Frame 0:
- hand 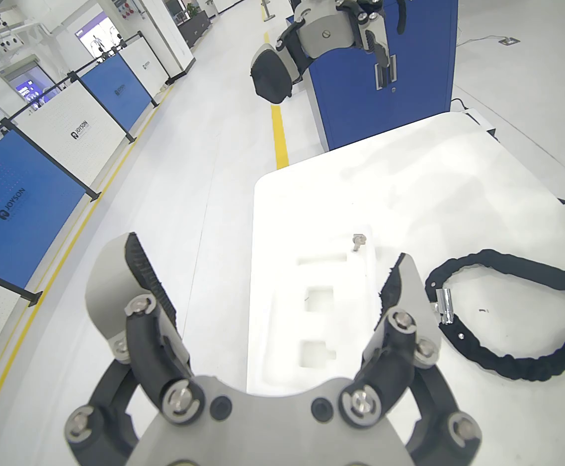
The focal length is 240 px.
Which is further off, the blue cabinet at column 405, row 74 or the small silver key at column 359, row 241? blue cabinet
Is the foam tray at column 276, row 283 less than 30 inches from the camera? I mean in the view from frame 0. yep
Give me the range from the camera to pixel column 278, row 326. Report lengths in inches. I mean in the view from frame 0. 16.2
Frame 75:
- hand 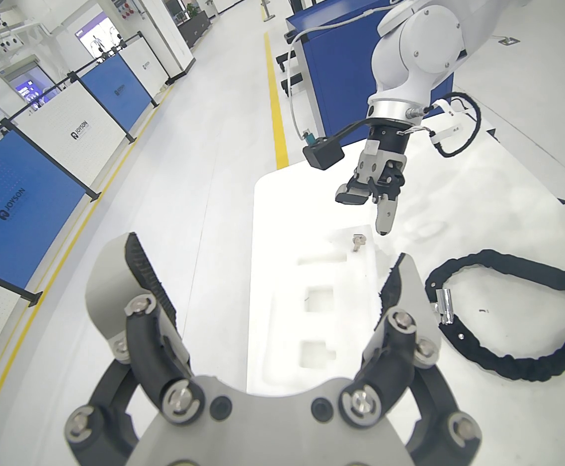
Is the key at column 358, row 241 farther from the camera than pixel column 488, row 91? nope
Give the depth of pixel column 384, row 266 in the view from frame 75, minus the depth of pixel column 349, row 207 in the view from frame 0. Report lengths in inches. -4.7
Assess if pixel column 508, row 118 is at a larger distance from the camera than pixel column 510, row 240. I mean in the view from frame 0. yep
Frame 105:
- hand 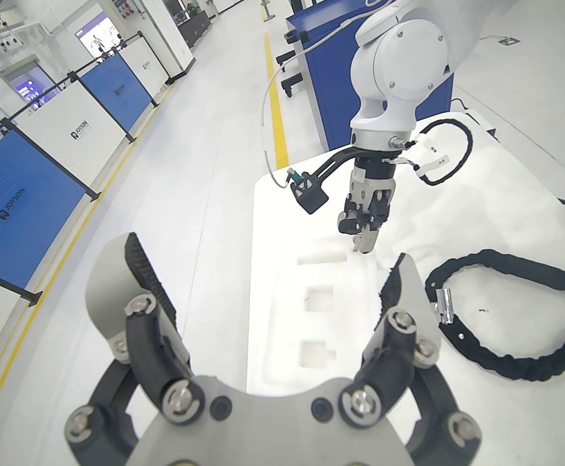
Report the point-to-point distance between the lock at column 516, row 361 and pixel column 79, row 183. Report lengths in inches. 150.2
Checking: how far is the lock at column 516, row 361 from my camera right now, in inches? 11.1
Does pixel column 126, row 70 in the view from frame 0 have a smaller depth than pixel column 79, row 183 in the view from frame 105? nope
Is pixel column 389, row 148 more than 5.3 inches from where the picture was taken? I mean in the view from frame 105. yep
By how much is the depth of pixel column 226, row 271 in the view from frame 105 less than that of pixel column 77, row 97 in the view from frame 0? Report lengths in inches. 60.1
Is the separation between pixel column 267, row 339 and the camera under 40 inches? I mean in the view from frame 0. yep
